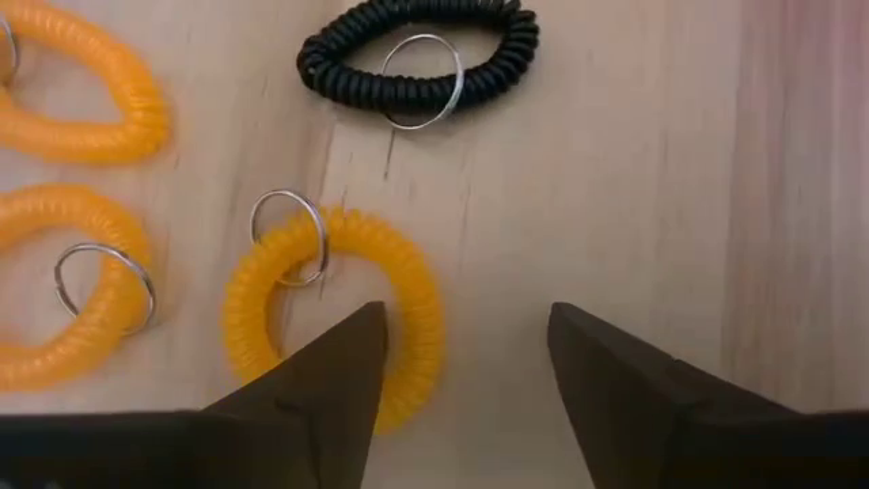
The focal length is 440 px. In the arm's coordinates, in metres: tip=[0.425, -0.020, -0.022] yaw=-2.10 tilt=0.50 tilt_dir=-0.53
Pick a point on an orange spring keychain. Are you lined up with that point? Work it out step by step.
Orange spring keychain: at (355, 232)
Going straight down, the gripper lands at: (472, 322)
Error right in the image ≈ -0.026 m
Error up in the image ≈ 0.019 m
Image right, in the arm's axes = (cos(yaw), sin(yaw)) = (cos(-2.10), sin(-2.10)) = (-0.505, -0.863)
Image up, in the arm's axes = (-sin(yaw), cos(yaw)) = (0.863, -0.505)
Move = error right × image right + error up × image up = -0.026 × (-0.505, -0.863) + 0.019 × (0.863, -0.505) = (0.030, 0.013) m
New position = tip + move = (0.425, -0.020) + (0.030, 0.013) = (0.455, -0.007) m
Distance to move = √(0.030² + 0.013²) = 0.033 m
Lined up (within 0.02 m)? 0.033 ≥ 0.02, so no
